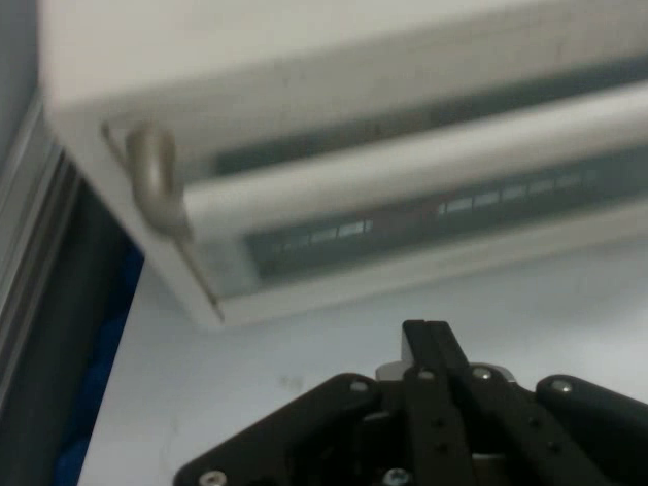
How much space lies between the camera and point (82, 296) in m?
0.568

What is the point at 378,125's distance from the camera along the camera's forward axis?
0.301m

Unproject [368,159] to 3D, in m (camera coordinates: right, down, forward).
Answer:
(0.019, -0.036, 0.268)

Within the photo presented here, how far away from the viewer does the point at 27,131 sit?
58.9cm

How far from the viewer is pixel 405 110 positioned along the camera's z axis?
0.296 meters

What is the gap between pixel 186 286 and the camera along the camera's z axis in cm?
43.3

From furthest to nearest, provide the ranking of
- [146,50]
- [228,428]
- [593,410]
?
[228,428], [146,50], [593,410]

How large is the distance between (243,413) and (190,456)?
0.171 feet

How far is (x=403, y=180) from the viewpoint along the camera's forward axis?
0.881 ft

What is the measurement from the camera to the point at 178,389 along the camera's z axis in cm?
51.7

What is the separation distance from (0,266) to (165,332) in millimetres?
147

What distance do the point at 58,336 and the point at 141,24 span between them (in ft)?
1.195

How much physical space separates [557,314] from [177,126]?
0.371 metres

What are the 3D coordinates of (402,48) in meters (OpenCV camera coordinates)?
(0.033, -0.082, 0.264)

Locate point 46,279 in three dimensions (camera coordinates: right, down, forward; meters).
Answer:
(-0.242, 0.032, 0.550)

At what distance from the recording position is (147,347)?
535 mm

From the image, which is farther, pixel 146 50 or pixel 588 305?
pixel 588 305

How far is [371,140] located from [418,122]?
0.025 meters

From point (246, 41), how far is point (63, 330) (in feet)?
1.272

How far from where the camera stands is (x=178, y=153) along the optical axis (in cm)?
28.8

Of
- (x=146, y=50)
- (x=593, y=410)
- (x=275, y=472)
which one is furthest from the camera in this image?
(x=146, y=50)

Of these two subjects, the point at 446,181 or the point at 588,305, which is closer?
the point at 446,181
